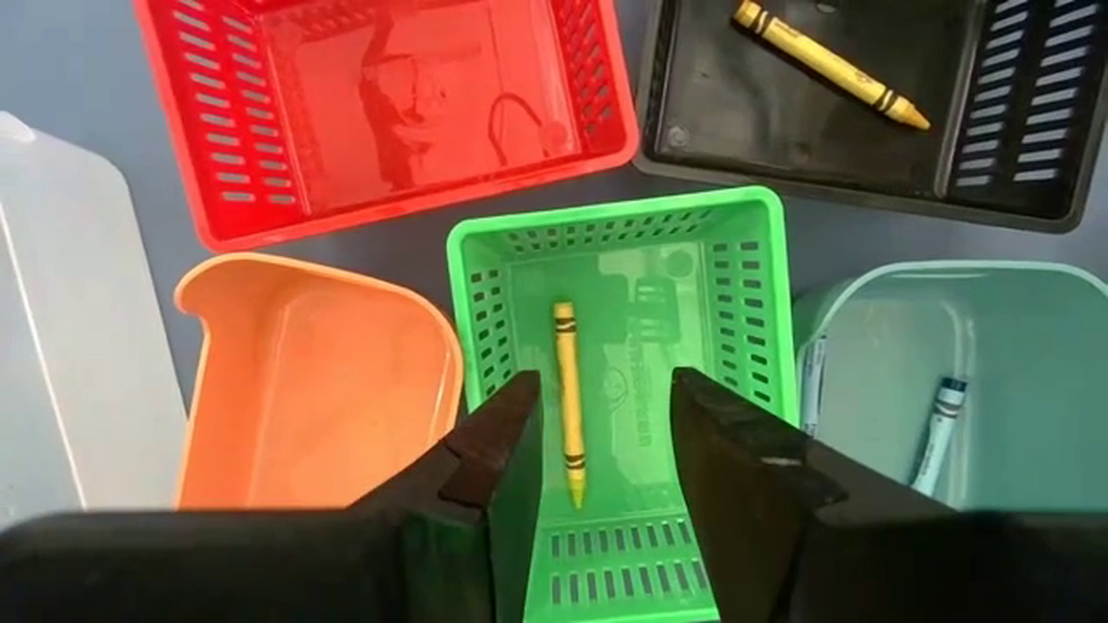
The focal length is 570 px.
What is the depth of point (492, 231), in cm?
18.8
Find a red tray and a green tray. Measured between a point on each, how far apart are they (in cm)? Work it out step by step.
Red tray: pixel (383, 104), depth ≈ 23.6 cm
Green tray: pixel (615, 371), depth ≈ 24.8 cm
Offset in the image plane ≈ 15.0 cm
Depth offset = 24.8 - 23.6 = 1.2 cm
Total distance = √(offset in the image plane² + depth offset²) = √(15.0² + 1.2²) = 15.0 cm
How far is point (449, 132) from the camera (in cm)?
23.7
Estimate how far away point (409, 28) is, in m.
0.233
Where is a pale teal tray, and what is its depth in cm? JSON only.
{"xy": [975, 402], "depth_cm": 24.2}
